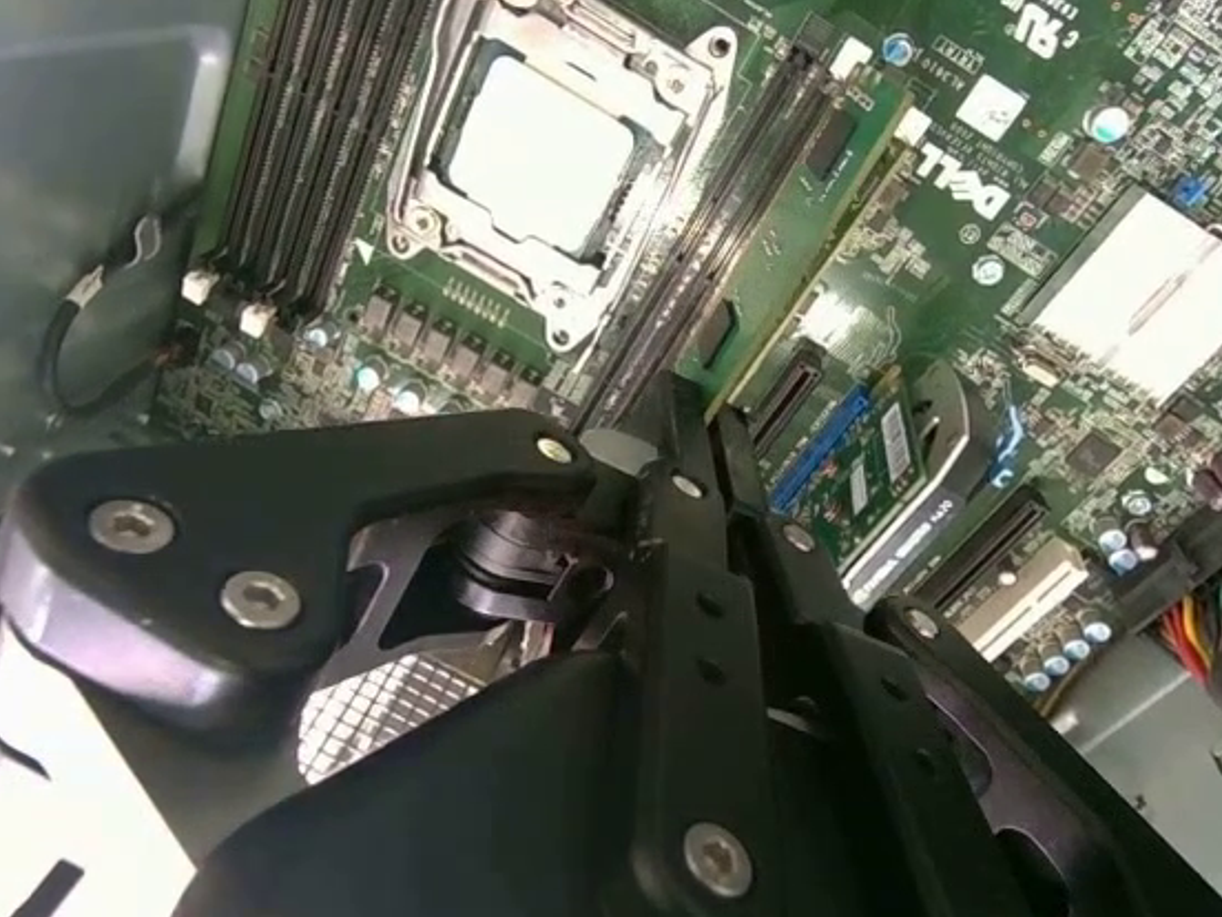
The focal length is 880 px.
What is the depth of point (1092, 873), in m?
0.09
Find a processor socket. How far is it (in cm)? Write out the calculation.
Pixel: (561, 122)
Opposite edges: (500, 288), (603, 3)
Apparent span = sqrt((603 - 500)^2 + (288 - 3)^2) = 303 px
Actual span ≈ 8.3 cm
Depth = focal length * actual span / apparent span = 880 * 8.3 / 303 = 24.1 cm
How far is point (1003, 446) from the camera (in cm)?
24.8
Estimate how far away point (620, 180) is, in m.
0.24
